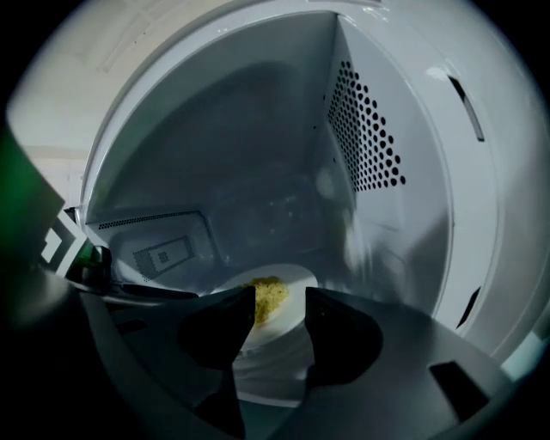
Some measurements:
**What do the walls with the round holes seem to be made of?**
Painted metal

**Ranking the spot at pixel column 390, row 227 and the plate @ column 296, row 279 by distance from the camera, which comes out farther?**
the plate @ column 296, row 279

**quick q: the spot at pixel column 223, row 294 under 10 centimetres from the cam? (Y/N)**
Y

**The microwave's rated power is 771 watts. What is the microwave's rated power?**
771 watts

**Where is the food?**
It is on a pale plate inside what looks like an open microwave.

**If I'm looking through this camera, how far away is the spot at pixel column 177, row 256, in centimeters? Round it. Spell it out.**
twenty-four centimetres

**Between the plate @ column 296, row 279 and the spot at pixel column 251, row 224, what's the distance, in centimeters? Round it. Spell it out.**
twenty centimetres

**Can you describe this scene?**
A dark two-fingered gripper reaches toward a pale plate holding some yellowish food. The plate sits inside a light-coloured appliance that looks like a microwave, with a patch of round holes on one inner wall.

